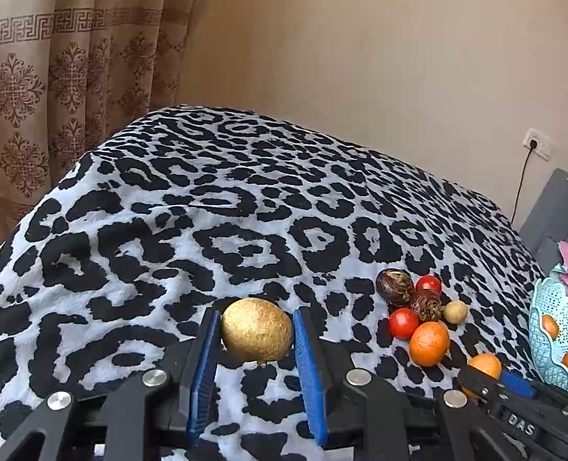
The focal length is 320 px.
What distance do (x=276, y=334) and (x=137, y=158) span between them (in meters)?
0.308

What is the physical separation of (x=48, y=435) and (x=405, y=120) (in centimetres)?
134.3

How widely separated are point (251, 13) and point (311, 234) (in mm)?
1059

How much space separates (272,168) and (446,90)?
41.07 inches

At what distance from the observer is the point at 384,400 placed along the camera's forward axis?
0.223ft

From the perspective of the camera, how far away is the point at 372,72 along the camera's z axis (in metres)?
1.098

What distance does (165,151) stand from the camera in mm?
375

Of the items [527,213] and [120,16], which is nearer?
[120,16]

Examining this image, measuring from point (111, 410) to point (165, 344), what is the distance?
0.509ft

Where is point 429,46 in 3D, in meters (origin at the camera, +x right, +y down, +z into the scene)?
(0.575, -0.703, 1.004)

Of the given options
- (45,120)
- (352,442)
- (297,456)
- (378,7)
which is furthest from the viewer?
(378,7)

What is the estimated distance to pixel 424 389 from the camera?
0.232 m

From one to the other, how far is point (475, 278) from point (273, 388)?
32.5 centimetres

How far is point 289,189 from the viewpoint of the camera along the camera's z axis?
39.6cm

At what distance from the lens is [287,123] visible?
57.3 centimetres

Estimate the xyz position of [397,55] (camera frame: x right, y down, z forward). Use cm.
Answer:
(44.7, -66.5, 104.4)

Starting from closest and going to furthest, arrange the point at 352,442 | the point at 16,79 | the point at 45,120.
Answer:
the point at 352,442, the point at 16,79, the point at 45,120

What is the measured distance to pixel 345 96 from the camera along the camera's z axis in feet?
3.818

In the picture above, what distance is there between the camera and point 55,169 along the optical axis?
55.9 centimetres

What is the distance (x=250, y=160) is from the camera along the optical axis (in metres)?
0.436

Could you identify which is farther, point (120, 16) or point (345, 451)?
point (120, 16)

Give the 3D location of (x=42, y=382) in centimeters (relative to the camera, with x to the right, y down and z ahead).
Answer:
(-14.2, 9.2, 13.6)

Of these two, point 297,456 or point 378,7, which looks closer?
point 297,456
